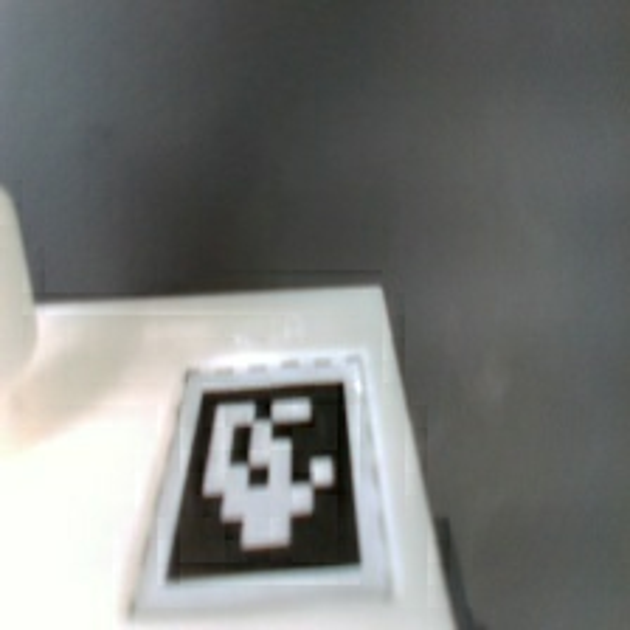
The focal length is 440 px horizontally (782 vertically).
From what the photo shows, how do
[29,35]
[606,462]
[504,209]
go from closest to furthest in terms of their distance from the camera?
[29,35] < [504,209] < [606,462]

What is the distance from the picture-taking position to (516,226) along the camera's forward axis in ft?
0.445

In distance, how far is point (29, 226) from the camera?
0.406ft

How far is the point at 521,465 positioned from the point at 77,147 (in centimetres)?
15.2

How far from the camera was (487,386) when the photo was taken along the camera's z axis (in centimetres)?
14.8

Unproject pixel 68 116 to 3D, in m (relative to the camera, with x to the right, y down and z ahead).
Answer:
(-0.066, -0.029, 0.118)

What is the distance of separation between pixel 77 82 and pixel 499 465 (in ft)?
0.482

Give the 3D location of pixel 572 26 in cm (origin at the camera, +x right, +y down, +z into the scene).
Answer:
(7.0, -4.4, 12.3)

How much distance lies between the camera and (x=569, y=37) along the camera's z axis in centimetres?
12.4

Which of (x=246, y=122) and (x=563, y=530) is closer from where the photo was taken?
(x=246, y=122)

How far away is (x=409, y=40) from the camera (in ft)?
0.395

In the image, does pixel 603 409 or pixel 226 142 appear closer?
pixel 226 142

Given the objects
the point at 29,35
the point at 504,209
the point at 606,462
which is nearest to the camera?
the point at 29,35

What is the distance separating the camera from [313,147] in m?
0.125

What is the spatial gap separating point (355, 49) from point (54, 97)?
79mm

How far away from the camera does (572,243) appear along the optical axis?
5.45 inches

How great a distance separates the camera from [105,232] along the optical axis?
0.126 m

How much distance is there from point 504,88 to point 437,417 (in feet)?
0.203

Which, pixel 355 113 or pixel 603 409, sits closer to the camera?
pixel 355 113

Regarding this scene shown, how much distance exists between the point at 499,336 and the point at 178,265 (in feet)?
0.331

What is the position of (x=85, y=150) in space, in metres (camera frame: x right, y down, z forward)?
(-0.063, -0.024, 0.120)

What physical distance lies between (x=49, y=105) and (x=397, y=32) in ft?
0.304

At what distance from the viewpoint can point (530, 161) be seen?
0.430ft
